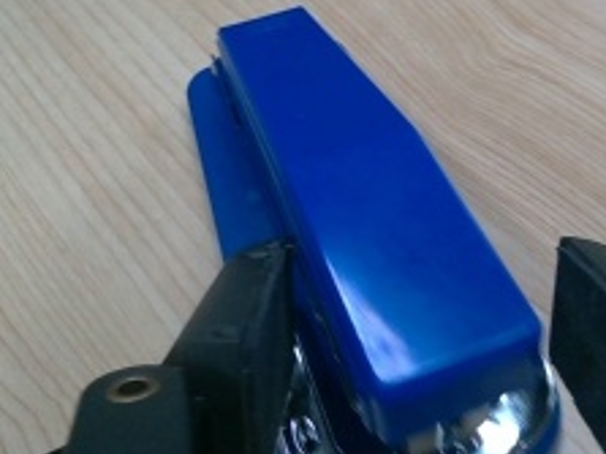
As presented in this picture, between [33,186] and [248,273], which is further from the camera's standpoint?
[33,186]

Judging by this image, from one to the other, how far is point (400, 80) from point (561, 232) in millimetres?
69

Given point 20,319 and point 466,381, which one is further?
point 20,319

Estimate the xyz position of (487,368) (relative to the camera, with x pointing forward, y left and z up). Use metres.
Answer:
(0.083, -0.027, -0.021)

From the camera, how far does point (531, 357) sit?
0.277ft

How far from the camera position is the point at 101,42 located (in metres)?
0.208

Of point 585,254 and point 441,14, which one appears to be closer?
point 585,254

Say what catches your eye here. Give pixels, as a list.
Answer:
- stapler [376,243]

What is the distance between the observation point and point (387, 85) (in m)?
0.179

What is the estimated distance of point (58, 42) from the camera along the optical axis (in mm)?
210

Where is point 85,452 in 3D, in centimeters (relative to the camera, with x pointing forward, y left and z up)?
(5.9, 2.1, -2.2)

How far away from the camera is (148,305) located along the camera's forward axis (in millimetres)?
148

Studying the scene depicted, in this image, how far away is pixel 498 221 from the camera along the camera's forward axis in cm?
14.7

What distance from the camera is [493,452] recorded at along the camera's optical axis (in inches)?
4.12

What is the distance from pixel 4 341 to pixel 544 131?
14.9cm

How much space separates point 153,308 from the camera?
0.147 metres

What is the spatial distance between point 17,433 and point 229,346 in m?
0.089
